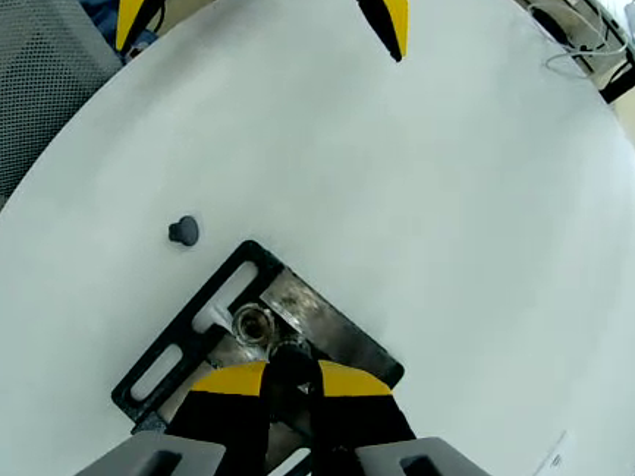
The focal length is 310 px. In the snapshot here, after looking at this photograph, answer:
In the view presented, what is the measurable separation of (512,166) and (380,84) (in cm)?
14.1

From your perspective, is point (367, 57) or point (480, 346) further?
point (367, 57)

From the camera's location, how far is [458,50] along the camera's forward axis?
251mm

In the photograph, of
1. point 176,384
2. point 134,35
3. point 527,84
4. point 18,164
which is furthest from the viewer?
point 527,84

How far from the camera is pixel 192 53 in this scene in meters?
0.206

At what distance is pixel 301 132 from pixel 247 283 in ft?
0.361

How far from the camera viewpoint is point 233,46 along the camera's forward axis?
21.2 cm

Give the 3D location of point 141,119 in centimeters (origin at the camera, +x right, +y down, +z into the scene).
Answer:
(-13.1, -8.8, 19.3)

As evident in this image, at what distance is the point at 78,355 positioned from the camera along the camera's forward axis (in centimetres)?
16.2

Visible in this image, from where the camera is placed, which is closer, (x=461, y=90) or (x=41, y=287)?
(x=41, y=287)

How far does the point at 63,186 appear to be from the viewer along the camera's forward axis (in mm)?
176

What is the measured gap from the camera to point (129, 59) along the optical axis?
246 mm

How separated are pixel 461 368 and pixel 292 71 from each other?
26.3cm

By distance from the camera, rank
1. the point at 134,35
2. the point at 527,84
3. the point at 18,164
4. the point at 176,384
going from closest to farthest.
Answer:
the point at 134,35 < the point at 176,384 < the point at 18,164 < the point at 527,84

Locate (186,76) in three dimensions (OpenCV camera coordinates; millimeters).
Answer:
(-100, -126, 203)

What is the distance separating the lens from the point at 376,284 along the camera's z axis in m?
0.202

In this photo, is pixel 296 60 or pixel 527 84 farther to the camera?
pixel 527 84

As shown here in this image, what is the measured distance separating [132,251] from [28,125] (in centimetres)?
17.2

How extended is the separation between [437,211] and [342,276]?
87 mm

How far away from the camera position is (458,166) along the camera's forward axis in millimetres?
227

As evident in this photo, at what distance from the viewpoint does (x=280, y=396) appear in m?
0.142

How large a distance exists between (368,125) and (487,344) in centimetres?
19.5

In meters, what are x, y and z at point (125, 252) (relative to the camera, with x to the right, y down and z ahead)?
(-0.128, 0.012, 0.179)
